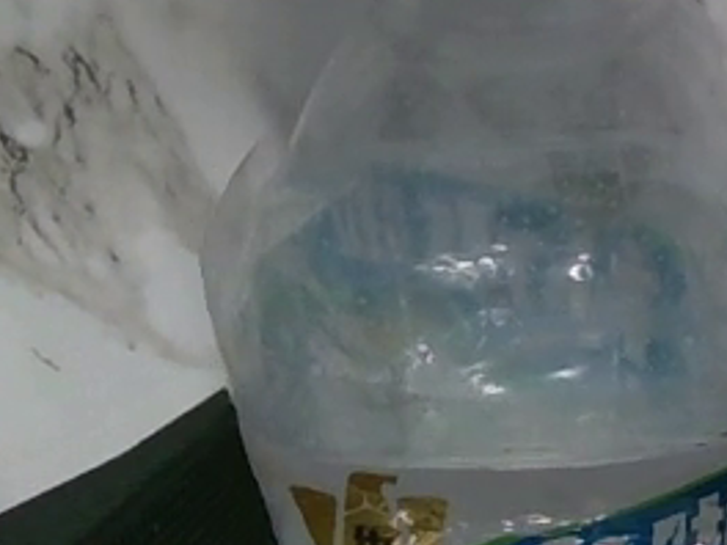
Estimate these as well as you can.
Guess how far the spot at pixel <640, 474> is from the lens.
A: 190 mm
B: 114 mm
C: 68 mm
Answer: B
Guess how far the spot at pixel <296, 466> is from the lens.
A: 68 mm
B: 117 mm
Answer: B
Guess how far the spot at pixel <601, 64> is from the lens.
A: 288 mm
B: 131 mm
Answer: B
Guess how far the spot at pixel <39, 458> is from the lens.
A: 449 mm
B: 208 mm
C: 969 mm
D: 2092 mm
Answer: B
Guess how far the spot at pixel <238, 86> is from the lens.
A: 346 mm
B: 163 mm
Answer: B
